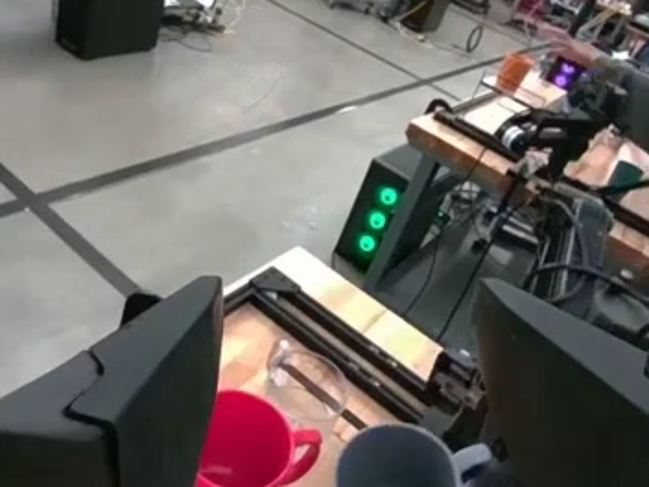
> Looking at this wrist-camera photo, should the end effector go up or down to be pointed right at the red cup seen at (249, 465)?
Down
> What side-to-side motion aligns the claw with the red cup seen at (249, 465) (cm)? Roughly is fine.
5 cm left
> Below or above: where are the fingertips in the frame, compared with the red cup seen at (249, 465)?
Above
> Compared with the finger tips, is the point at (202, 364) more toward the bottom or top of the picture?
Bottom
